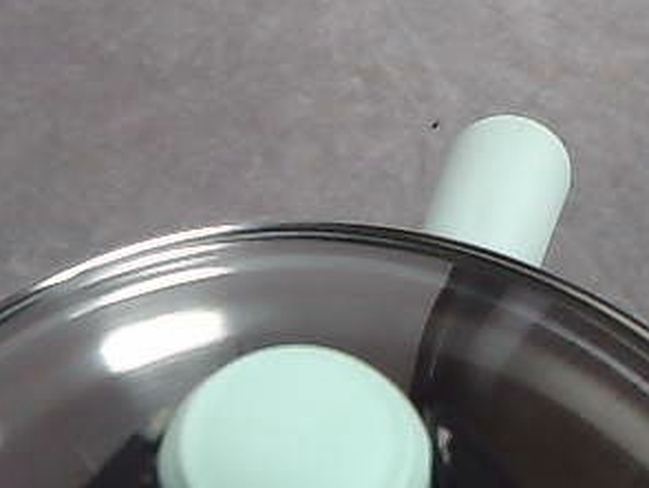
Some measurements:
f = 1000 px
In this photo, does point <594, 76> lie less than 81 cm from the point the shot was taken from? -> Yes.
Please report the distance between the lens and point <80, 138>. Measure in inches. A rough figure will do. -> 18 in.
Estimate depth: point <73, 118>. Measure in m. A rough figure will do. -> 0.46 m.
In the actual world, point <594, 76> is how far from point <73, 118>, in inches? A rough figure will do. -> 10 in.
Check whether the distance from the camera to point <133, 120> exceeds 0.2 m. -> Yes.
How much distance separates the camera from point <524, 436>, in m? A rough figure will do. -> 0.18 m.
